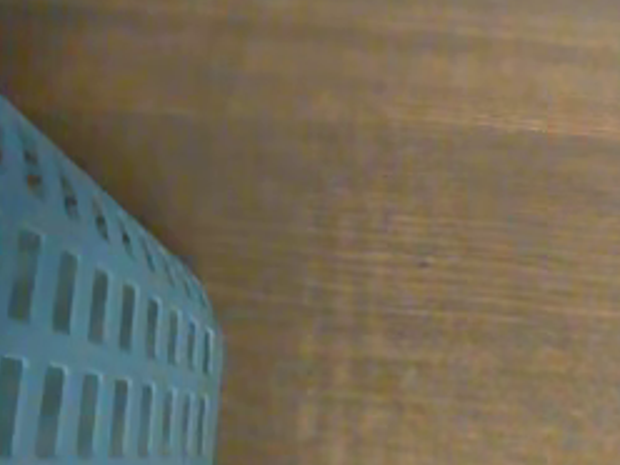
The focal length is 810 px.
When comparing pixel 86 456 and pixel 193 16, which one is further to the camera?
pixel 193 16

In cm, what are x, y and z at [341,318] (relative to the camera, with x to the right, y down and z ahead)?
(1.8, 4.6, 44.2)

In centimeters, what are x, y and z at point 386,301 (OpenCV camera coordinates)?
(4.2, 3.7, 43.7)

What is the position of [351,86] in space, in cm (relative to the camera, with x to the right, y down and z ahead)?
(2.5, -8.5, 47.8)

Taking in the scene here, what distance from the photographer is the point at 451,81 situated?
0.461 meters

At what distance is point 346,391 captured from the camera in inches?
16.94

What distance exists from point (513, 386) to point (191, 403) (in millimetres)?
158

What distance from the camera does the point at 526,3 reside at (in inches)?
18.12

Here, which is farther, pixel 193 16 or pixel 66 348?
pixel 193 16

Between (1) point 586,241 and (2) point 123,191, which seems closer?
(1) point 586,241

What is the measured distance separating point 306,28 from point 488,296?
0.649ft

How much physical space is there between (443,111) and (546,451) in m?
0.194

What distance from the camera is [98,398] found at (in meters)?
0.298

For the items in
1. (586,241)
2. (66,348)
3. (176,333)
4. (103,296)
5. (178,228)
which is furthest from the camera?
(178,228)

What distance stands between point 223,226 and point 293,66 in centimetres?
10.4

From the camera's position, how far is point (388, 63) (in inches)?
18.70

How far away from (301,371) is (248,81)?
176 millimetres

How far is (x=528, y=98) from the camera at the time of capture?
1.457ft

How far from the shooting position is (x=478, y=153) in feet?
1.457

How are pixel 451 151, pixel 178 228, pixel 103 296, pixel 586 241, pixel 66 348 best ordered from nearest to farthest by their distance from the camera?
pixel 66 348
pixel 103 296
pixel 586 241
pixel 451 151
pixel 178 228

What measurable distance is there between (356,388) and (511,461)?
8.8 cm

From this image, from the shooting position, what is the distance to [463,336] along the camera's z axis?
1.376 ft

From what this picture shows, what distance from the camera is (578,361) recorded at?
0.398 meters
